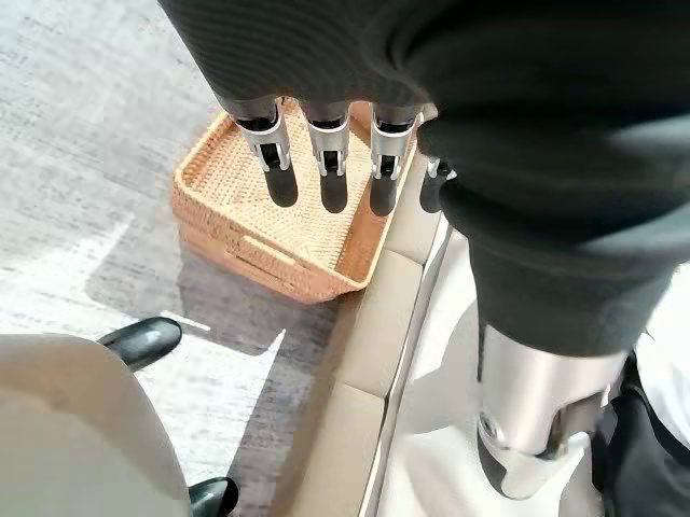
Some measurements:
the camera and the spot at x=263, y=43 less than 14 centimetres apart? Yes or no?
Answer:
yes
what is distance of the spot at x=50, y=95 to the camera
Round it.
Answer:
53 centimetres
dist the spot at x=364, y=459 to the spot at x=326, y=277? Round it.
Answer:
24 centimetres
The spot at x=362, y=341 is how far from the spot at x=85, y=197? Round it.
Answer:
49 centimetres
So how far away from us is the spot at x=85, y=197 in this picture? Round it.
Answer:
53 centimetres
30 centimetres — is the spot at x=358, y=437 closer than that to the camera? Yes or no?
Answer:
no
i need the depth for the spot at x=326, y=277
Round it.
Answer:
47 centimetres
